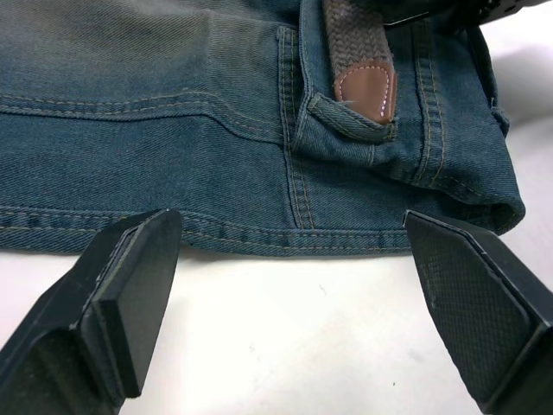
the spot at pixel 142,75 depth (centimetres) = 16.6
the spot at pixel 270,205 camera depth (centimetres) = 15.3
the spot at pixel 448,54 distance from viewpoint (centimetres) = 18.6
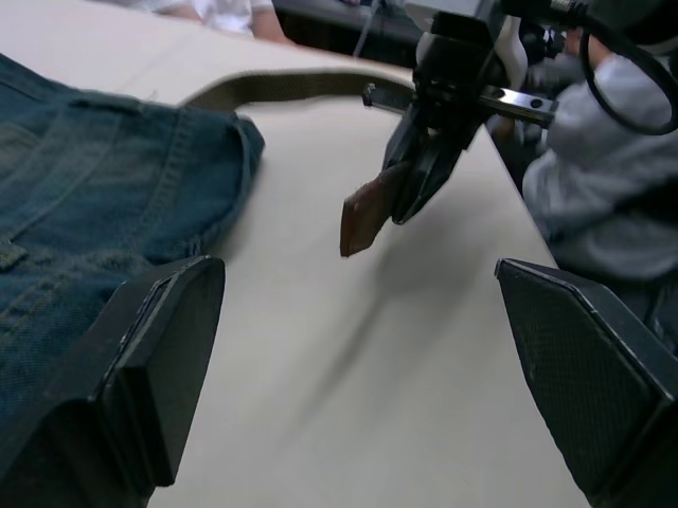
the spot at pixel 482,51 depth (centimetres) = 22.2
the spot at pixel 257,134 camera depth (centimetres) = 35.9
the spot at pixel 53,170 distance from viewpoint (centimetres) = 31.5
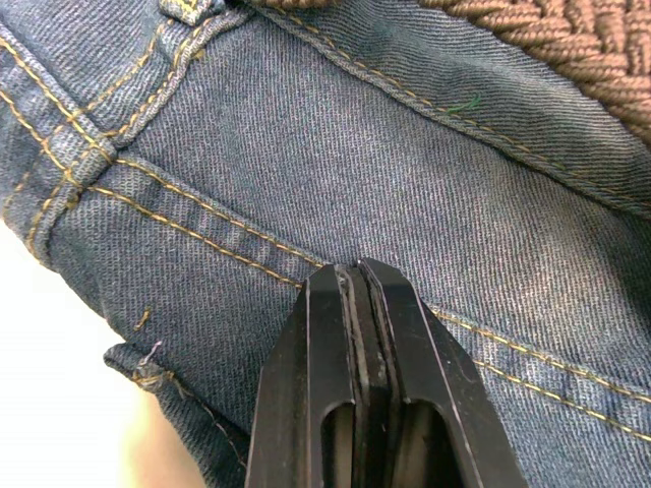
the spot at pixel 60,46 depth (centimetres) = 9.4
the spot at pixel 529,192 camera depth (centimetres) = 10.3
the spot at pixel 539,431 distance from viewpoint (centimetres) = 8.8
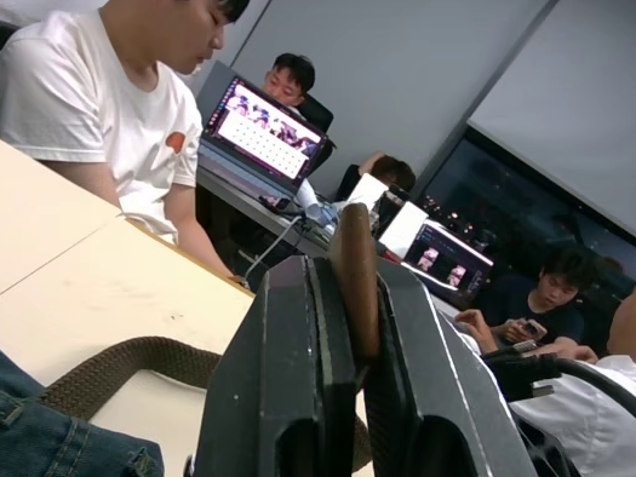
the spot at pixel 465,378 depth (centimetres) = 6.2
the spot at pixel 418,262 camera depth (centimetres) = 135.7
the spot at pixel 112,27 distance from viewpoint (centimetres) = 82.1
